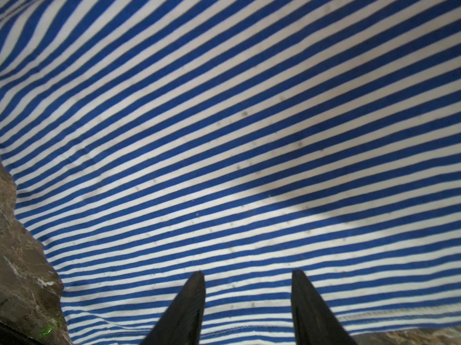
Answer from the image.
> What planar nudge makes the fingers point straight at the cloth at [243, 140]? Roughly is fine.
Go 0 cm to the left and 5 cm up.
> Forward gap along the approach axis between gripper tips and the cloth at [243, 140]? Roughly is fine.
Roughly 6 cm ahead of the tips.
